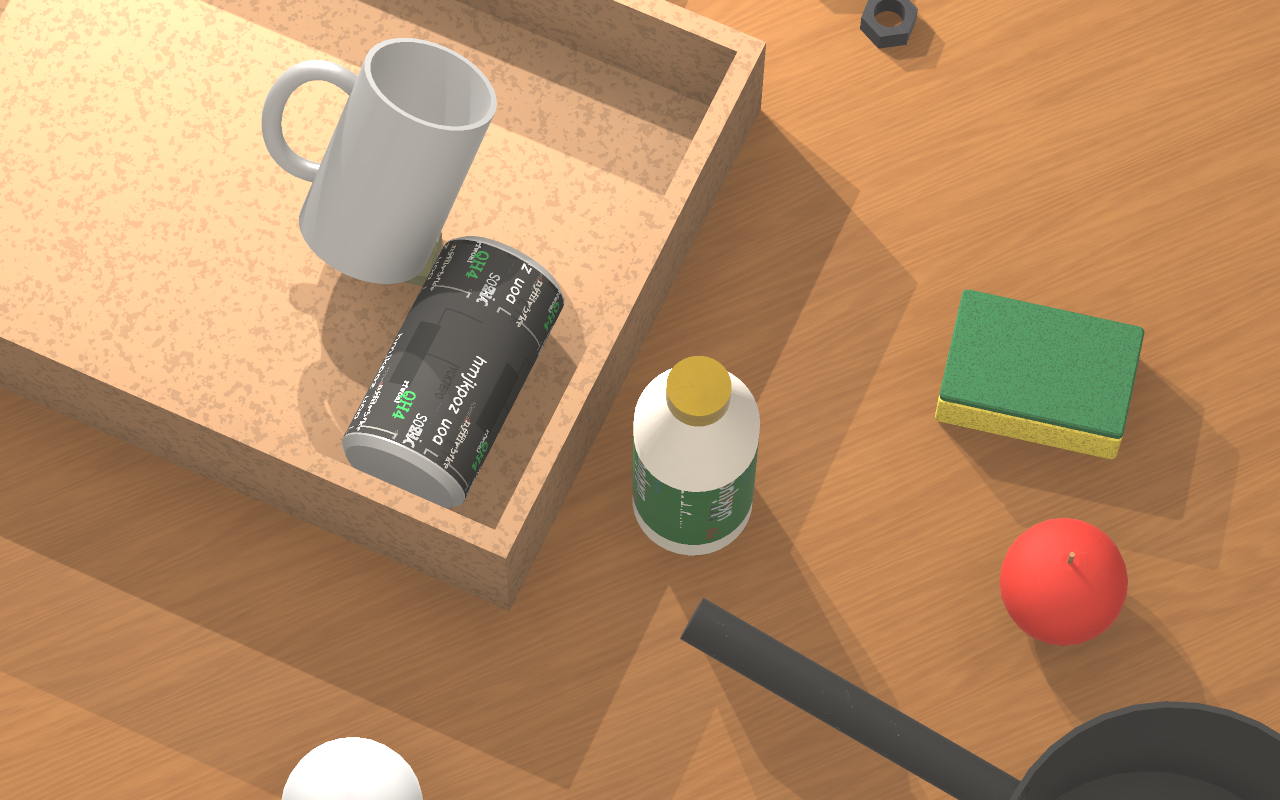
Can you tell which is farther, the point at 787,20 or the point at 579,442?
the point at 787,20

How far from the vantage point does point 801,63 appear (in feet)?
6.902

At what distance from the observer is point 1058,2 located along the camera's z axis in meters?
2.118

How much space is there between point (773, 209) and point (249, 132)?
270 millimetres

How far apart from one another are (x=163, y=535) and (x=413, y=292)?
17.6 centimetres

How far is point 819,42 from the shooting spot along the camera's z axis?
6.917 feet

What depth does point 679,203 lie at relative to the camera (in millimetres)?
1990

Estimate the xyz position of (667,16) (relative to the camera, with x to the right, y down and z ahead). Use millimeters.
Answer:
(14, -190, 2029)

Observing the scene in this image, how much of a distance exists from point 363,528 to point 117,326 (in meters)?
0.174

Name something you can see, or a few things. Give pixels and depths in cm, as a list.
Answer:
- sponge [1039, 374]: 200.2 cm
- mug [386, 155]: 195.4 cm

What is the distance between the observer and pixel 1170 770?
1954 millimetres

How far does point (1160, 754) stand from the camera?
193.4 centimetres

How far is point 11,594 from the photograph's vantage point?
199.0cm

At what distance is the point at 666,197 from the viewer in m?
1.991

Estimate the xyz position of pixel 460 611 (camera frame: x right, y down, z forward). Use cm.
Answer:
(-8.7, 10.3, 198.9)

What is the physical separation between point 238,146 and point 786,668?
43.1 centimetres
